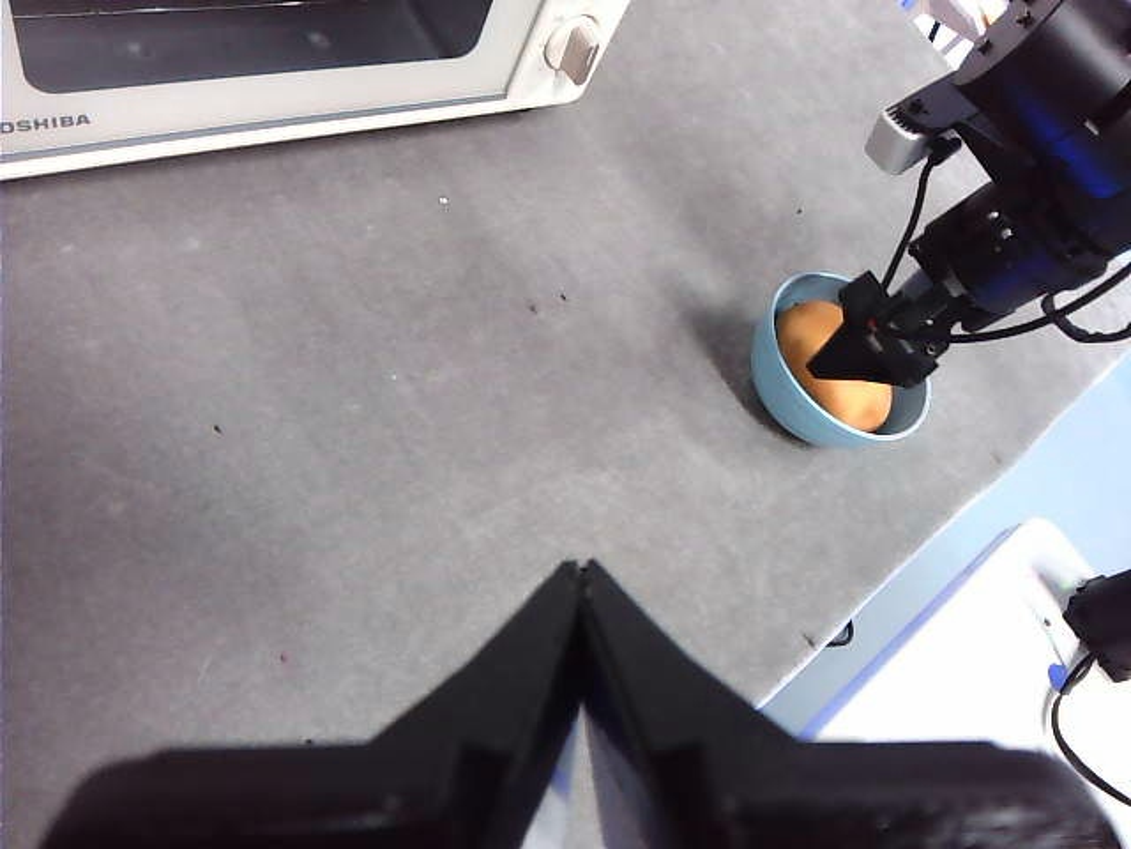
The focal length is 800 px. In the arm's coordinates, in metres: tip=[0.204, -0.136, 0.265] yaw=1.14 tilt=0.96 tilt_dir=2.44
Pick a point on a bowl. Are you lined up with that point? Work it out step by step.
Bowl: at (789, 398)
Spot straight below the gripper: (354, 811)
Gap right in the picture ≈ 0.215 m
Gap up in the picture ≈ 0.224 m
Picture right, in the arm's axes = (cos(yaw), sin(yaw)) = (cos(1.14), sin(1.14)) = (0.418, 0.909)
Picture up, in the arm's axes = (-sin(yaw), cos(yaw)) = (-0.909, 0.418)
Move = gap right · picture right + gap up · picture up = 0.215 · (0.418, 0.909) + 0.224 · (-0.909, 0.418) = (-0.114, 0.289) m
Target = tip + move = (0.204, -0.136) + (-0.114, 0.289) = (0.090, 0.153) m
Length of the move = √((-0.114)² + 0.289²) = 0.311 m
Lined up (within 0.02 m)? 0.311 ≥ 0.02, so no
